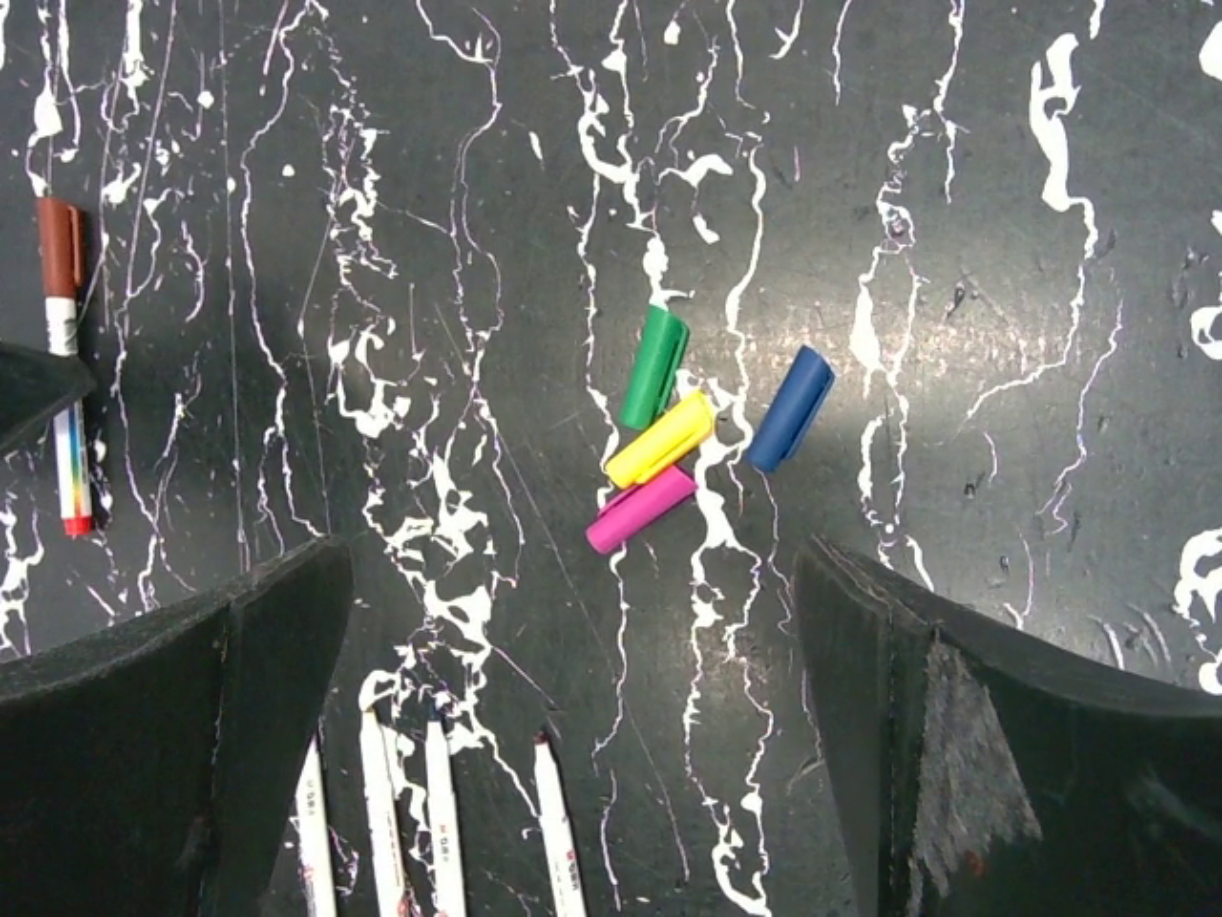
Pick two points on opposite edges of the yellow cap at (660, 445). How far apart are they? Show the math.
True span ≈ 4.2 cm
Edge pixels: (614, 484), (709, 406)
Span in pixels = √((709 − 614)² + (484 − 406)²) = 123 px
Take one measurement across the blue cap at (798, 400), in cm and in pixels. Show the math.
True span ≈ 4.1 cm
Edge pixels: (761, 471), (821, 357)
Span in pixels = √((821 − 761)² + (471 − 357)²) = 129 px
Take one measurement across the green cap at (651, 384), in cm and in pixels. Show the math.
True span ≈ 4.0 cm
Edge pixels: (639, 428), (671, 314)
Span in pixels = √((671 − 639)² + (428 − 314)²) = 118 px
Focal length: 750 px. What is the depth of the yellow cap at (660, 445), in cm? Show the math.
Distance = focal length × true span ÷ span in pixels = 750 × 4.2 ÷ 123 = 25.6 cm
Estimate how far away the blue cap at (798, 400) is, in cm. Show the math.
Distance = focal length × true span ÷ span in pixels = 750 × 4.1 ÷ 129 = 23.8 cm
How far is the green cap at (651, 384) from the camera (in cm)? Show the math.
Distance = focal length × true span ÷ span in pixels = 750 × 4.0 ÷ 118 = 25.4 cm
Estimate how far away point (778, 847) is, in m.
0.263
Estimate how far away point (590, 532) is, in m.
0.262
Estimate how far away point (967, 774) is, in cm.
8.1
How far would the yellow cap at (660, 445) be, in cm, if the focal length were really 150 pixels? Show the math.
Distance = focal length × true span ÷ span in pixels = 150 × 4.2 ÷ 123 = 5.1 cm
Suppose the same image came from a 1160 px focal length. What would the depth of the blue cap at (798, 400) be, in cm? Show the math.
Distance = focal length × true span ÷ span in pixels = 1160 × 4.1 ÷ 129 = 36.9 cm
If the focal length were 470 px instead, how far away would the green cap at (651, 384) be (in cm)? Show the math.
Distance = focal length × true span ÷ span in pixels = 470 × 4.0 ÷ 118 = 15.9 cm
